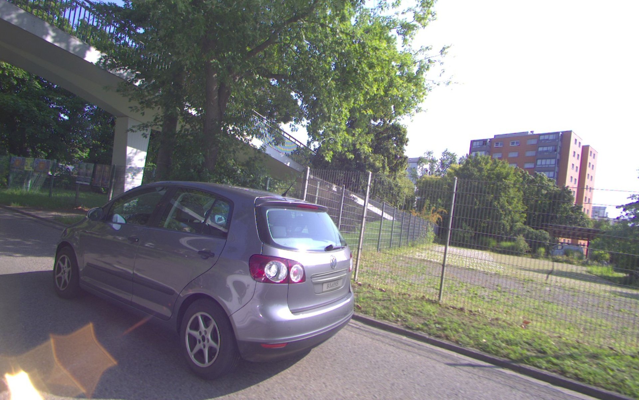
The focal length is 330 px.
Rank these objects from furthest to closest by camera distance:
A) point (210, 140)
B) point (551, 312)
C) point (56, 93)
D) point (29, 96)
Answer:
point (56, 93) → point (29, 96) → point (210, 140) → point (551, 312)

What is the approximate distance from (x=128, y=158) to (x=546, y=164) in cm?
8073

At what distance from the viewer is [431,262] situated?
14.2 m

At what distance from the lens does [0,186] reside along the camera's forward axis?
17.7 meters

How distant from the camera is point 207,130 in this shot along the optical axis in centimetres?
865

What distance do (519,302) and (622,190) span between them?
3.89 metres

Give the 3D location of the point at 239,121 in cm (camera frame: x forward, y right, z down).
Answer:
(888, -220, -226)

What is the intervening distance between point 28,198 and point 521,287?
19.1 metres

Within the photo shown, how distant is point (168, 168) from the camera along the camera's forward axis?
9553mm

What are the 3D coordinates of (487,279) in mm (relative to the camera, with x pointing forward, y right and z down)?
(10937, 5540, 2270)

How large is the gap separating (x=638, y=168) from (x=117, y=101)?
32256 millimetres

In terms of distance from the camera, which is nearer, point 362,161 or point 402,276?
point 402,276

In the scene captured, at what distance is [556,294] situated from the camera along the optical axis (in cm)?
991

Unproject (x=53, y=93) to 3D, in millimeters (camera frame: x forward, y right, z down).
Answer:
(22023, -17972, -7417)

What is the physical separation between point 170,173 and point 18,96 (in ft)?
64.0

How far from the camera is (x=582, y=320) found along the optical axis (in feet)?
21.5

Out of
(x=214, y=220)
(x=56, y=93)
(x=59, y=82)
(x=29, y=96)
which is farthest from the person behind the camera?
(x=56, y=93)

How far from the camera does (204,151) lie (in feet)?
26.7

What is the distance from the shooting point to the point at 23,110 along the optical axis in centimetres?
2060

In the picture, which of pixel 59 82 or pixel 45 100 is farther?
pixel 45 100

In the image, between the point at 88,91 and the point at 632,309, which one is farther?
the point at 88,91

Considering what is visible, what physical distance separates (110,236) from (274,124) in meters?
6.26

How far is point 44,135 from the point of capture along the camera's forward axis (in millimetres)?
21363
